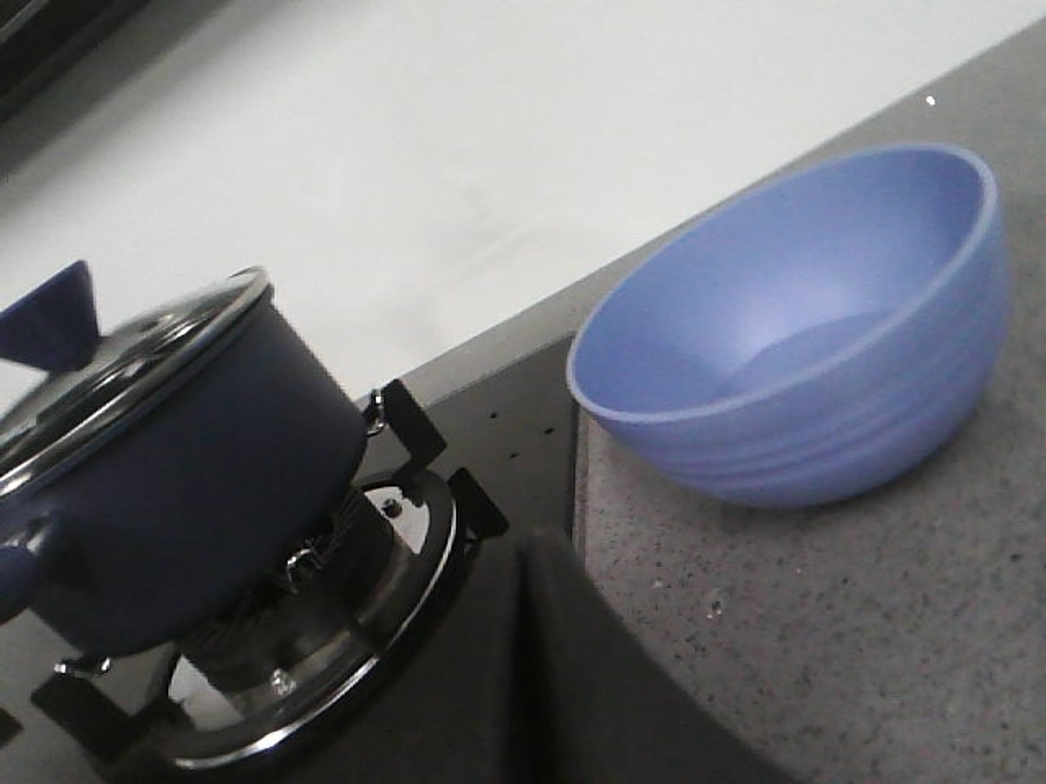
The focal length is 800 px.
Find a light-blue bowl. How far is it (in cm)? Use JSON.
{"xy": [818, 327], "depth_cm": 33.2}
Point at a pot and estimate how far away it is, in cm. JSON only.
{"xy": [172, 474], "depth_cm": 29.2}
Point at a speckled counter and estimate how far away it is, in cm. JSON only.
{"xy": [850, 655], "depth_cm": 22.4}
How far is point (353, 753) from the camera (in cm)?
6.5
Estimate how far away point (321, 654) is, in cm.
34.9
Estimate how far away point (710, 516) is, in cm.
30.2
